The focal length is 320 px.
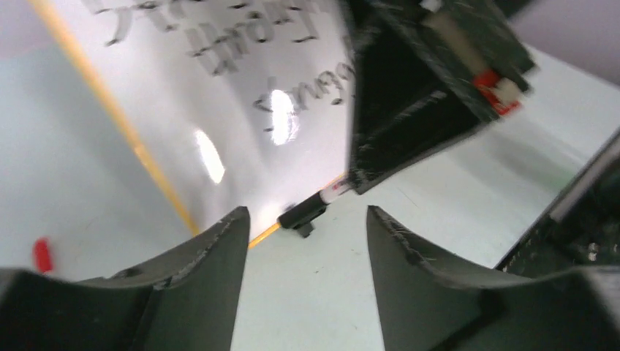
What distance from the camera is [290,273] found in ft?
1.028

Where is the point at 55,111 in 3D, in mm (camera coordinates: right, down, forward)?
(-366, -92, 443)

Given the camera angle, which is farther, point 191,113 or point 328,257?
point 328,257

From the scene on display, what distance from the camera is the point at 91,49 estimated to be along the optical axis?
0.235 meters

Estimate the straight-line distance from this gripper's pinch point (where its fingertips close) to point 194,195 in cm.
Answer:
16.5

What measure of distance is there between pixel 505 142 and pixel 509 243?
153 mm

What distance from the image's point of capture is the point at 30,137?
0.412m

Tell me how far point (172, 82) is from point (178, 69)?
0.041 feet

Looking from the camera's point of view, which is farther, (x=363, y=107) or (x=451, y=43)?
(x=363, y=107)

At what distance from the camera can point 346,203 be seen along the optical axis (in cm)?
36.2

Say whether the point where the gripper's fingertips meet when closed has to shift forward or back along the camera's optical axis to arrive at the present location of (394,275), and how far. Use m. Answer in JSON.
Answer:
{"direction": "back", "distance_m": 0.030}

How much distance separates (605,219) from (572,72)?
30.3 cm

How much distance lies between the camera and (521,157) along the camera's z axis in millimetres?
408

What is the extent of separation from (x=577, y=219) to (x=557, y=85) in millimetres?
265

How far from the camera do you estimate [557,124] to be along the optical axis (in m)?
0.446

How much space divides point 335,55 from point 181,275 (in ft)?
1.016

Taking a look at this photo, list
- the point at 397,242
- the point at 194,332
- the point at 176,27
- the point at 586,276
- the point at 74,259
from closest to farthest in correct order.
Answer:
the point at 586,276, the point at 194,332, the point at 397,242, the point at 176,27, the point at 74,259

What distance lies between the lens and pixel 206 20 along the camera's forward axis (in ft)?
0.899

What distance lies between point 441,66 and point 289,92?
217mm

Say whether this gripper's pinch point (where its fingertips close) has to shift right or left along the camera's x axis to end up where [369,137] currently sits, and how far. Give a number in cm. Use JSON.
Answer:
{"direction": "right", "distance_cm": 3.0}

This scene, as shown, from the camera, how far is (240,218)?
150 millimetres

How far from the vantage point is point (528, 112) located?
0.460 metres

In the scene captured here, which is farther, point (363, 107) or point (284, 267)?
point (284, 267)

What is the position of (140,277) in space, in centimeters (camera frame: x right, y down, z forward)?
(-3.9, 2.3, 7.0)

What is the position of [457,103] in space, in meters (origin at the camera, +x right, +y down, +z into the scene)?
(0.061, -0.031, 0.132)

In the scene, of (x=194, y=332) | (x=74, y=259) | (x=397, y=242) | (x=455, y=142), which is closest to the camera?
(x=194, y=332)

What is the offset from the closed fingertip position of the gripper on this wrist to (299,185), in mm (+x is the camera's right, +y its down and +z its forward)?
(-12, -9, 180)
